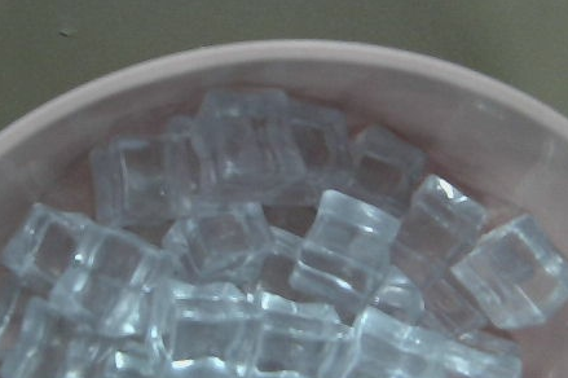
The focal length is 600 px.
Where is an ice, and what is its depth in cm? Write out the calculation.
Pixel: (520, 280)
Edges: (483, 235), (551, 315)
Size in pixels = √((551 - 483)² + (315 - 235)²) = 105 px
Real size ≈ 2.9 cm
Distance from the camera = focal length × real size / size in pixels = 600 × 2.9 / 105 = 16.6 cm
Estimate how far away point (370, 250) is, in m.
0.164
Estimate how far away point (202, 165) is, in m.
0.154
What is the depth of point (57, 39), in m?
0.205
